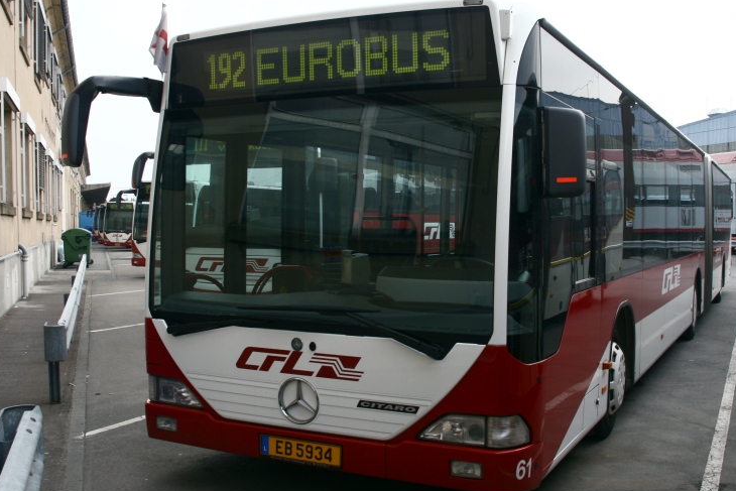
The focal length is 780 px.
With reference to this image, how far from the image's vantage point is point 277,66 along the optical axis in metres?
4.49

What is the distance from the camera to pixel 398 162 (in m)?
4.11

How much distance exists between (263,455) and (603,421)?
110 inches

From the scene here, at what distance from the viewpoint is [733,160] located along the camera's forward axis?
113 ft

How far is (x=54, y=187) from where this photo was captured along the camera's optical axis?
2982 cm

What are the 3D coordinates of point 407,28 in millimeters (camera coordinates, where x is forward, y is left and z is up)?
(4132, -212, 1153)

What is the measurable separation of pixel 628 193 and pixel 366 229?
316 cm

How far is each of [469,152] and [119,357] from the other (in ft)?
24.4

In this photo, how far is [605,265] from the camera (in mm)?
5492

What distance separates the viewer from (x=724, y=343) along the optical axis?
10.8 metres

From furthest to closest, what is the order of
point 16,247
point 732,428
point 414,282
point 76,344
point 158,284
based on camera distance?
point 16,247 > point 76,344 > point 732,428 > point 158,284 > point 414,282

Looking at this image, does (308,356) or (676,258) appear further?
(676,258)

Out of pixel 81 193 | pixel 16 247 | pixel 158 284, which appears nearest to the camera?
pixel 158 284

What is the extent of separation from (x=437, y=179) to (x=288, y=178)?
0.90 metres

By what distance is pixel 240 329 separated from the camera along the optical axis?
4.46 m

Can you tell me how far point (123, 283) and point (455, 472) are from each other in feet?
64.0

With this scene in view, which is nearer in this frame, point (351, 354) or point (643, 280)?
point (351, 354)

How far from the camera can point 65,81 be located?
38.1 m

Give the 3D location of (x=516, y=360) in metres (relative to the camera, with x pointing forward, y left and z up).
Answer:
(3.85, -0.73, -0.57)

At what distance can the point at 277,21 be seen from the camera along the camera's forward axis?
453cm

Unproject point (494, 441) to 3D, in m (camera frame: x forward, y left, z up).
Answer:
(3.88, -0.63, -0.97)

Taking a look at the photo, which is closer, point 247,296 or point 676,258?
point 247,296

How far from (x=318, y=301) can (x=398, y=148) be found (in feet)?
3.06
